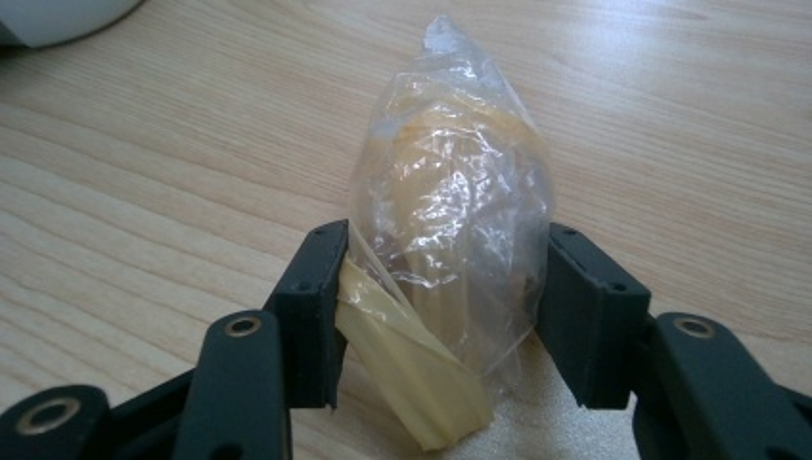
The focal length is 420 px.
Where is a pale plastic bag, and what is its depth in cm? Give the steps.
Pixel: (452, 186)
Edge pixels: (351, 217), (546, 236)
Size in pixels = √((546 - 351)² + (236 - 217)²) = 196 px
True size ≈ 3.8 cm
Depth = focal length × true size / size in pixels = 420 × 3.8 / 196 = 8.1 cm
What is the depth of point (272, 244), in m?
0.125
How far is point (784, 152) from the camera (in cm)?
13.9
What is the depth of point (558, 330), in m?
0.081
